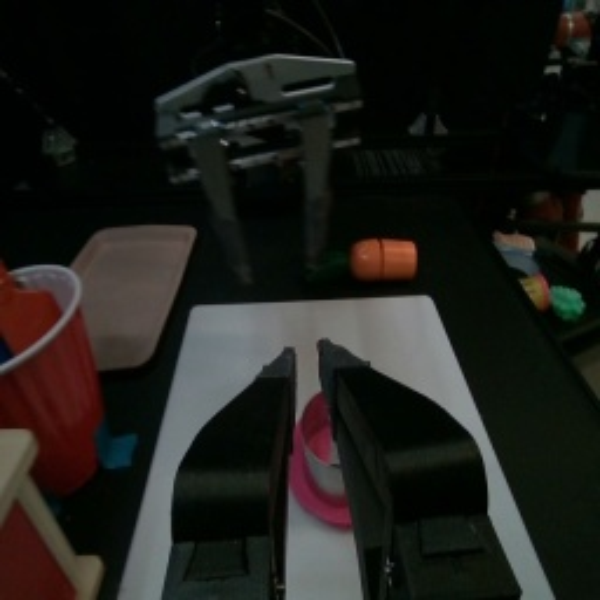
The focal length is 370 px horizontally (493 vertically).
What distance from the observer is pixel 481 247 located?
47.9 cm

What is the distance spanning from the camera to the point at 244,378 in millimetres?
347

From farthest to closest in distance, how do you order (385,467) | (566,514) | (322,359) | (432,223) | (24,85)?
(24,85) > (432,223) > (566,514) > (322,359) > (385,467)

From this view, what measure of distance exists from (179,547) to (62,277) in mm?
265

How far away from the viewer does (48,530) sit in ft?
0.649

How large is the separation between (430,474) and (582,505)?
27.0 cm

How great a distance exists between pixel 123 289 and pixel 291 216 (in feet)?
0.796

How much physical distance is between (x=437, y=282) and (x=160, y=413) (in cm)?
32.0

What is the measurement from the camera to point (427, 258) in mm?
464

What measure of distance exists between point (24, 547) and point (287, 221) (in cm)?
41.7

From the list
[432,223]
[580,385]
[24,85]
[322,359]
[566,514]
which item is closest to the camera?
[322,359]

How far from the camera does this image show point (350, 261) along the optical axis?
431 millimetres

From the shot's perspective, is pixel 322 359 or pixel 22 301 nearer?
pixel 322 359

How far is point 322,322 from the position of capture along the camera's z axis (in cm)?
39.3

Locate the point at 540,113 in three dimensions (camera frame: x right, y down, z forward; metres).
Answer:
(0.412, -0.241, 0.621)

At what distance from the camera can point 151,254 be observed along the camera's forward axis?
49.3 cm

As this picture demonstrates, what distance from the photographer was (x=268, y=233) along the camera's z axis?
519 mm

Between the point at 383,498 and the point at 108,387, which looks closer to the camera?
the point at 383,498

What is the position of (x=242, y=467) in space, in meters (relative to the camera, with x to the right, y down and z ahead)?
(-0.012, 0.025, 0.073)

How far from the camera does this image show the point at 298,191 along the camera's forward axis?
575 mm

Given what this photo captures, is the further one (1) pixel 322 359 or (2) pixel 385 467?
(1) pixel 322 359

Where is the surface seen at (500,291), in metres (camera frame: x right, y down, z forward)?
(0.230, -0.008, 0.418)

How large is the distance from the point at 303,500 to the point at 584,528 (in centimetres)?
19.3
